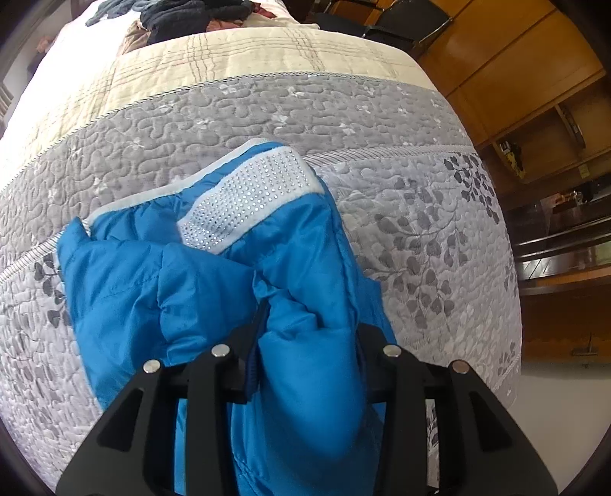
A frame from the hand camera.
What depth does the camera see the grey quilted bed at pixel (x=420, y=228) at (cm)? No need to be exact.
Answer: roughly 27 cm
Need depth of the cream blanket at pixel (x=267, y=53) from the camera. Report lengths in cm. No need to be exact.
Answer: roughly 26 cm
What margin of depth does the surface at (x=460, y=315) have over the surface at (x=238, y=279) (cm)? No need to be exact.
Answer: roughly 15 cm
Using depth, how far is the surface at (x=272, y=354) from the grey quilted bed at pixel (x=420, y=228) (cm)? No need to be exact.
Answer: roughly 25 cm
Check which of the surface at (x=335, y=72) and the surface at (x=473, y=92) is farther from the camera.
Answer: the surface at (x=473, y=92)
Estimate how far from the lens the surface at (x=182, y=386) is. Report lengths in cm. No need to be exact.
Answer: roughly 6 cm
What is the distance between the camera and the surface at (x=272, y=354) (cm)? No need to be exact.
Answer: roughly 8 cm
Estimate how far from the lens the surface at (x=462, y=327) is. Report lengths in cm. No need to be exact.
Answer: roughly 28 cm
